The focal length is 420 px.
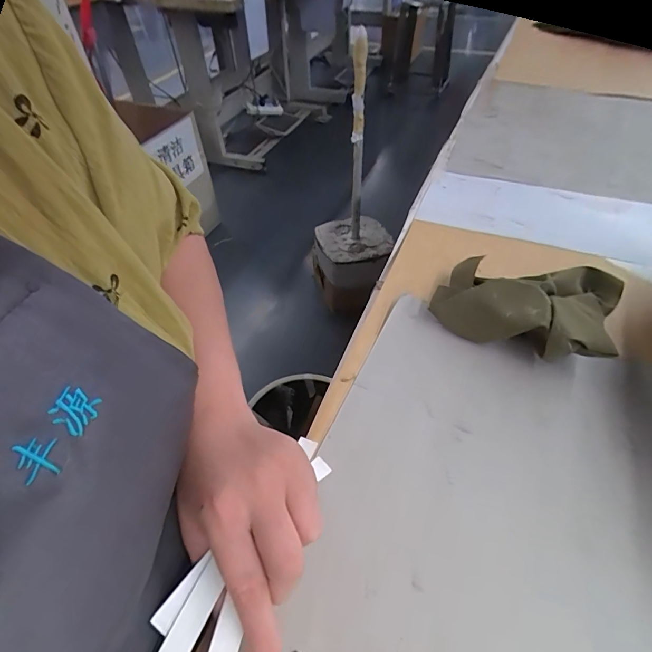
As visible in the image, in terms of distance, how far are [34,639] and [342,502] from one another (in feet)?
0.594

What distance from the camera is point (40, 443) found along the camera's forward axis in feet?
0.531

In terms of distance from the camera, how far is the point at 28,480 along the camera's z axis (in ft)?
0.521

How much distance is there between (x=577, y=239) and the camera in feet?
1.890

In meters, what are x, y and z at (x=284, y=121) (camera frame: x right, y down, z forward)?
(-0.206, -1.007, 2.050)

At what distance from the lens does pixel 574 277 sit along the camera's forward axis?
390 millimetres

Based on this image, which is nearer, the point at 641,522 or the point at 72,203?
the point at 72,203

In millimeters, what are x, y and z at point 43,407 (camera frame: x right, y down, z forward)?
(-111, 32, 163)

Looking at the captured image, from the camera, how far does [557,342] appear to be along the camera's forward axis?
13.23 inches

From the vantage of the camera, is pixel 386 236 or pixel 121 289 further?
pixel 386 236

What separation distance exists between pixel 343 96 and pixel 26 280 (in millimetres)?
2487

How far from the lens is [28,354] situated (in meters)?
0.161

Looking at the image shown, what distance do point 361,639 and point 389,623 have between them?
19 mm

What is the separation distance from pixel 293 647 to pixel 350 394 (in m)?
0.172

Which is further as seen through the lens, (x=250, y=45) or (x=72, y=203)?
(x=250, y=45)

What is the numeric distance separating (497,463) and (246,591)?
0.189 metres

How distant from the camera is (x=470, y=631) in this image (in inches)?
9.39

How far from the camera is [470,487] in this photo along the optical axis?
29.3cm

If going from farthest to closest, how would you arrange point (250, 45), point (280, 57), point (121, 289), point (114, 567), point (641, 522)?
point (280, 57) → point (250, 45) → point (641, 522) → point (121, 289) → point (114, 567)

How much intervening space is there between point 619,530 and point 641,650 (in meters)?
0.063

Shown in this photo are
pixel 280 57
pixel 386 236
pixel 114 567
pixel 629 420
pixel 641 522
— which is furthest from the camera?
pixel 280 57

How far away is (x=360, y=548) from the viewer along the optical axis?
0.269 m

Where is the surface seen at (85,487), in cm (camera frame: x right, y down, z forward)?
(-9.8, 6.6, 17.1)
